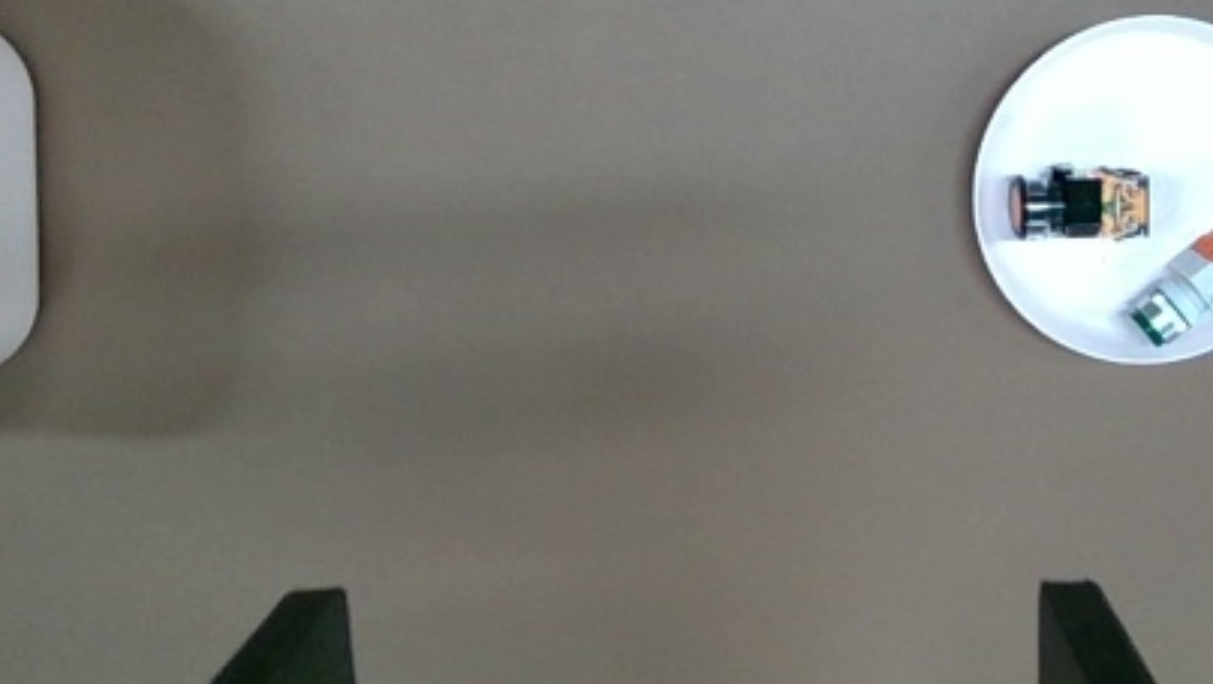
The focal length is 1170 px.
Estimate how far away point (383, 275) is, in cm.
64.1
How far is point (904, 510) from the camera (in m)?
0.656
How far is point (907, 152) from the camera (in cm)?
62.9
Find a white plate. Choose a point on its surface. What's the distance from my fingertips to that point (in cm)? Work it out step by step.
Where the fingertips would meet: pixel (694, 606), depth ≈ 16.4 cm
White plate: pixel (1175, 100), depth ≈ 61.9 cm
Ahead = object depth - fingertip depth = 61.9 - 16.4 = 45.5 cm
Right of the fingertips ≈ 22.6 cm
Down from the fingertips ≈ -10.3 cm
Total distance = sqrt(ahead^2 + right^2 + down^2) = sqrt(45.5^2 + 22.6^2 + (-10.3)^2) = 51.8 cm
